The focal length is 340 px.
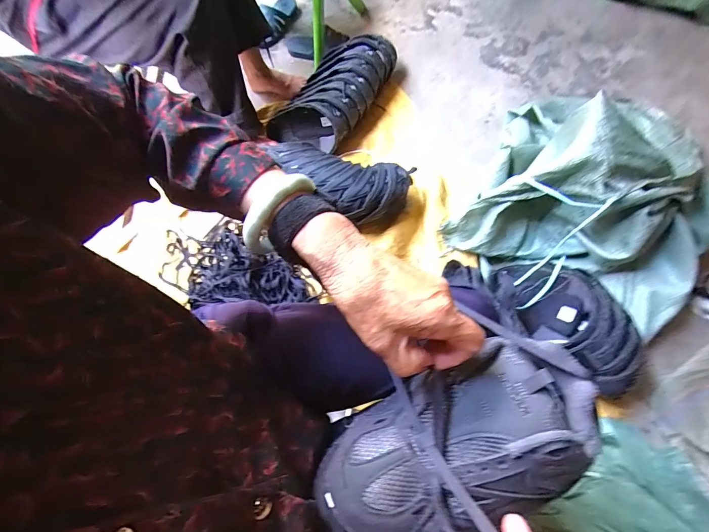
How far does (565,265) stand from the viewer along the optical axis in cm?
77.2

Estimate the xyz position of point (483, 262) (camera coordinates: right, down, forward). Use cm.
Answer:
(30.5, -0.9, 81.0)

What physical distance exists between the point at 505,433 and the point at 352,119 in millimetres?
868

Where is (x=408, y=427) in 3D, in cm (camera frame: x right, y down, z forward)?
(4.6, 13.9, 29.5)

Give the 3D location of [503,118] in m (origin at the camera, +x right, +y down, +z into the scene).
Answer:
(0.450, -0.446, 1.029)

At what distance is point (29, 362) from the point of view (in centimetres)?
16.6

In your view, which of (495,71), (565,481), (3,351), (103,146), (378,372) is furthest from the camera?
(495,71)

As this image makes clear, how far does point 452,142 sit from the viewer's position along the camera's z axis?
1020mm

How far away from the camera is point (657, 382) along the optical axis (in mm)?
715

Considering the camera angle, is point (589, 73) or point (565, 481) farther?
point (589, 73)

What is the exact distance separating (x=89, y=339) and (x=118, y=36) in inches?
30.90

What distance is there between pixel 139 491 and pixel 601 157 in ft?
2.686

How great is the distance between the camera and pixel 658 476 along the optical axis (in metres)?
0.678

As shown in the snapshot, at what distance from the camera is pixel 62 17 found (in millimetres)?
670

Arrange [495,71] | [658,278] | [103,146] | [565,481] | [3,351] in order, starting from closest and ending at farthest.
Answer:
[3,351] → [103,146] → [565,481] → [658,278] → [495,71]

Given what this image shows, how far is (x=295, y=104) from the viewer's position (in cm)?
90.9

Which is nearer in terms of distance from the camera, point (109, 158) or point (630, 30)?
point (109, 158)

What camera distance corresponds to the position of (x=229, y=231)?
90.5 cm

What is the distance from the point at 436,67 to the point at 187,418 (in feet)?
4.005

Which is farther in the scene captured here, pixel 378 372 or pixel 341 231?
pixel 378 372

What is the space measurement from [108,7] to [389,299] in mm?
837

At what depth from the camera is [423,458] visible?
27.7 centimetres

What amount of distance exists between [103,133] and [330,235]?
0.569ft
